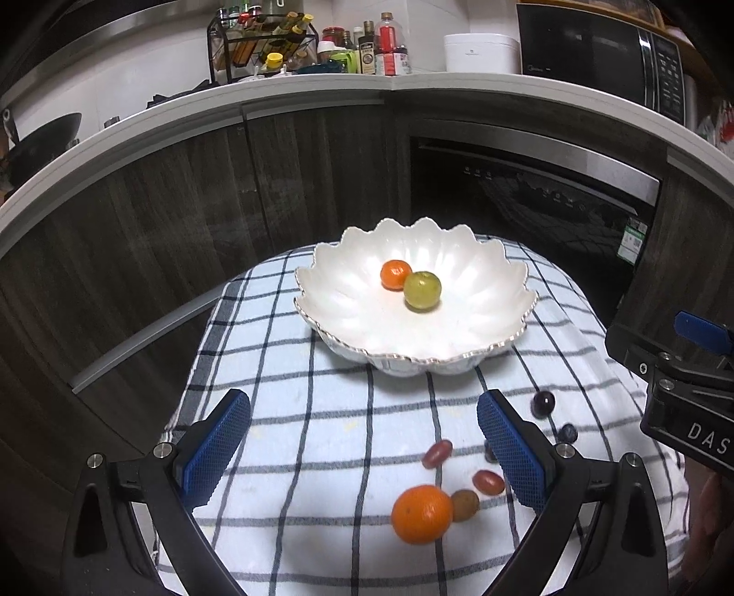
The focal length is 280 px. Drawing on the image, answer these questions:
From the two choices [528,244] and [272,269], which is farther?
[528,244]

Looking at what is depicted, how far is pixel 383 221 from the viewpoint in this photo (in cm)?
42.6

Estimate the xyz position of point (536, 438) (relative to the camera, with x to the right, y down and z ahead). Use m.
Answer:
(0.055, 0.040, 0.071)

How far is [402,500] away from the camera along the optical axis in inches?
6.46

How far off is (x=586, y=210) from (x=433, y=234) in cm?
32.1

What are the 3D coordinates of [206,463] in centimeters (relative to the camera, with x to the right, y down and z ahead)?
(-4.8, 4.7, 6.8)

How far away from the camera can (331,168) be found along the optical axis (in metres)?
0.577

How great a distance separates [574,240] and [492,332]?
34.2 centimetres

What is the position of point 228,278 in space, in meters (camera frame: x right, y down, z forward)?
(-0.283, -0.071, 0.543)

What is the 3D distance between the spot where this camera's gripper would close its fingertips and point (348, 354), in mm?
126

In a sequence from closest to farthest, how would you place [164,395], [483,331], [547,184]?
[483,331] → [547,184] → [164,395]

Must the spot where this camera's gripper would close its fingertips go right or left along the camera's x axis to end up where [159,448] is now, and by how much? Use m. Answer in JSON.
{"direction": "left", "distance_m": 0.063}

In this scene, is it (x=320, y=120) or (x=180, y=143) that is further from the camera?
(x=320, y=120)

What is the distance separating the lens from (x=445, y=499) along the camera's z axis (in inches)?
6.17

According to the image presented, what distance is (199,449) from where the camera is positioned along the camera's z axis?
0.218 ft

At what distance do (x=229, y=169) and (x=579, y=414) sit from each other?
63.9cm

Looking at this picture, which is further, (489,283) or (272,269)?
(272,269)

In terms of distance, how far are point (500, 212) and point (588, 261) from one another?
22.3cm

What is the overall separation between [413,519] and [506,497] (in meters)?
0.091

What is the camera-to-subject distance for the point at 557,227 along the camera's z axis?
1.487ft

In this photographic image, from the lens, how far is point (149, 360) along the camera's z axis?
1.559ft

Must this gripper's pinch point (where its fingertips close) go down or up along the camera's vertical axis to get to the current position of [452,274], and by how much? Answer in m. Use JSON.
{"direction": "up", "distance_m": 0.090}

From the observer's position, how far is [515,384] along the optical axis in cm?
26.2

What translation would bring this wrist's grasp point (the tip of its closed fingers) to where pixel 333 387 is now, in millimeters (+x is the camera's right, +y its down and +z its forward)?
(-31, 43, 152)

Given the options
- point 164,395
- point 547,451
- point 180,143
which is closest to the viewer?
point 547,451

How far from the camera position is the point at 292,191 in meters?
0.545

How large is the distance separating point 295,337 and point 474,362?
0.212 m
